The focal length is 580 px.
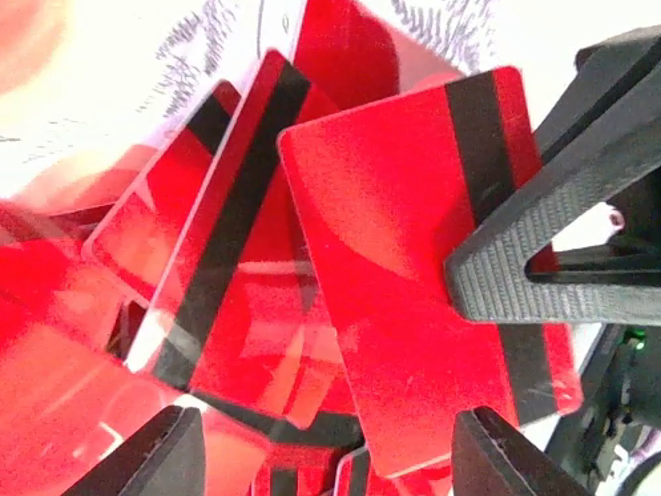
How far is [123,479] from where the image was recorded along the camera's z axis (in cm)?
6.7

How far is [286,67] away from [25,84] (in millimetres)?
65

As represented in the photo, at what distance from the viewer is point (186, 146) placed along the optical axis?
0.435 feet

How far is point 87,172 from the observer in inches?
4.75

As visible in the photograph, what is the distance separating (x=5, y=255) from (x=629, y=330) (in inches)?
12.97

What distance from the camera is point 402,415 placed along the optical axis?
13.3 cm

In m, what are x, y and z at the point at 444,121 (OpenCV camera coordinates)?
(0.024, -0.027, 0.123)

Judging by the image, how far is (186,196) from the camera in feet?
0.44

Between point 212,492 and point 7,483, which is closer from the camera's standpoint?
point 7,483

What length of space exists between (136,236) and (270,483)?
0.267 feet

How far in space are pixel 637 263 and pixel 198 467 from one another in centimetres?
11.1

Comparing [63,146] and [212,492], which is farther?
[212,492]

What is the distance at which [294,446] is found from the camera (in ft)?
0.55

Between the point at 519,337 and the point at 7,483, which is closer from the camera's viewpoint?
the point at 7,483

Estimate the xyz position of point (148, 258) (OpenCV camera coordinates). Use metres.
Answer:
(-0.041, 0.002, 0.129)

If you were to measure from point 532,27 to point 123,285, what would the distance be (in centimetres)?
19.5

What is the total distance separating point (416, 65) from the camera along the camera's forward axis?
0.19 metres

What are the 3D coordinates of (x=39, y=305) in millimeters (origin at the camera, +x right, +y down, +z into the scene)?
(-59, 11, 114)

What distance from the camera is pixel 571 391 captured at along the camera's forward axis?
0.469 feet

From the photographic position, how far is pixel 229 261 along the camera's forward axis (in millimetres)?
143

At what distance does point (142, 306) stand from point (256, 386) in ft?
0.13
